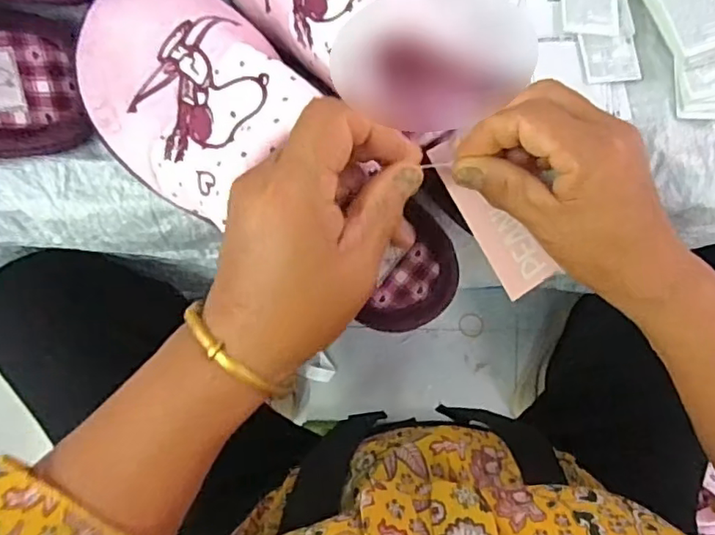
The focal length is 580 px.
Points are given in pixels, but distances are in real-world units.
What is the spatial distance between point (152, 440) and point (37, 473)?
0.051 metres

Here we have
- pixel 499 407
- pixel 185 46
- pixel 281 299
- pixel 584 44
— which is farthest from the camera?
pixel 499 407

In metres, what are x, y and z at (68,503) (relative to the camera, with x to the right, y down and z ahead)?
(-0.117, 0.099, 0.259)

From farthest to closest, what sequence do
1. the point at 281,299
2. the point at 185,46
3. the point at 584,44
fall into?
the point at 584,44, the point at 185,46, the point at 281,299

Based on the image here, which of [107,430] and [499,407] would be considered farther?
[499,407]

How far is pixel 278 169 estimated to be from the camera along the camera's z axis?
24.9 centimetres

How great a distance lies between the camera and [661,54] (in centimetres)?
36.9

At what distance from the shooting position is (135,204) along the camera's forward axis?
37.5cm

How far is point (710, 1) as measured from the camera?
0.344 metres

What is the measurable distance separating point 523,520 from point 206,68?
27.1cm

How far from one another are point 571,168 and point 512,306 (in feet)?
2.084

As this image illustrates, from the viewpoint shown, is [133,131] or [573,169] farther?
[133,131]

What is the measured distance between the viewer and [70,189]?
0.375 metres

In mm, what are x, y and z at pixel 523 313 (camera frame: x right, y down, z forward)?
(260, 72, 868)

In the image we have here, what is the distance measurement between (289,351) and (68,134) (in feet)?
0.661

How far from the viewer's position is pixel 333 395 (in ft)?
2.848

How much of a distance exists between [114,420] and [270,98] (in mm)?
166

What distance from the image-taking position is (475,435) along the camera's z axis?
357 millimetres

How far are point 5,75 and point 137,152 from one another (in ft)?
0.289

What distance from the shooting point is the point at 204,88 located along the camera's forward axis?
317 millimetres

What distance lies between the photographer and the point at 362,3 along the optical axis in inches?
11.88

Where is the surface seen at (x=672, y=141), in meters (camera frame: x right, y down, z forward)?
(0.210, -0.084, 0.361)

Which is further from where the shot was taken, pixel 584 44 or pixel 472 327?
pixel 472 327
